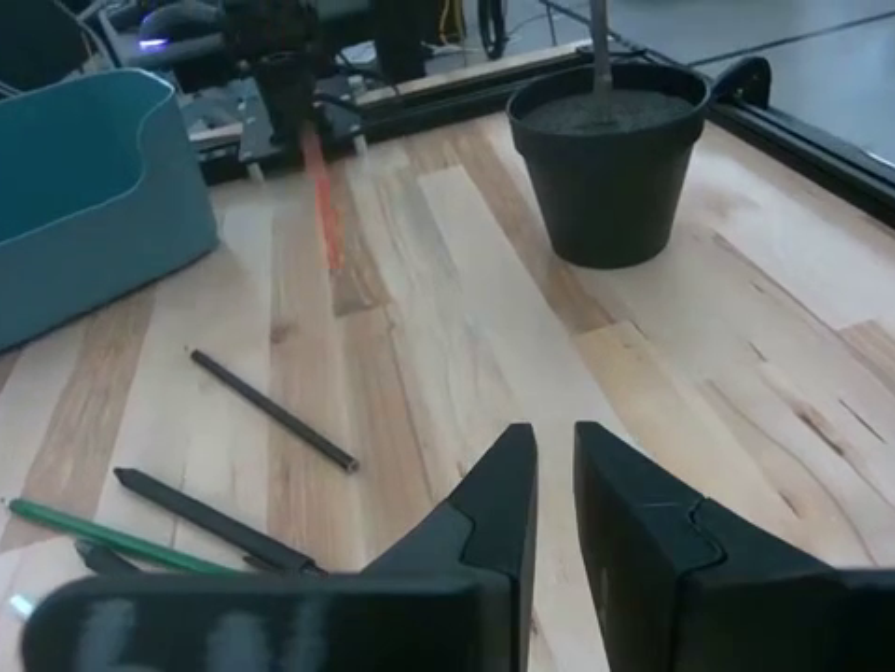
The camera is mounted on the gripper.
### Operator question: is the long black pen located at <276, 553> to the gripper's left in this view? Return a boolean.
true

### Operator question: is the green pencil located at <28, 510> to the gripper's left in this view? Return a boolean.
true

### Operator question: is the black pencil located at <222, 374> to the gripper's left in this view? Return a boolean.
true

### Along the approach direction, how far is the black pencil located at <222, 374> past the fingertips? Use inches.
9.4 in

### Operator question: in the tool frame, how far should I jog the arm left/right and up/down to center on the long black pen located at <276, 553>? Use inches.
left by 4.2 in; down by 4.8 in

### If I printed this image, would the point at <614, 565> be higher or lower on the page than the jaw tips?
lower

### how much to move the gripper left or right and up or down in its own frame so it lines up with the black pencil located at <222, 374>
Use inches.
left by 6.9 in; down by 3.6 in

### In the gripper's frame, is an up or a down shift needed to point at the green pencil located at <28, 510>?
down

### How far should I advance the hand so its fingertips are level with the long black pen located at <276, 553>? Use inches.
4.6 in

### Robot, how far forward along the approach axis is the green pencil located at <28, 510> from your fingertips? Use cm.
15.7 cm

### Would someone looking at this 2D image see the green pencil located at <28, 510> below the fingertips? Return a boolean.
true

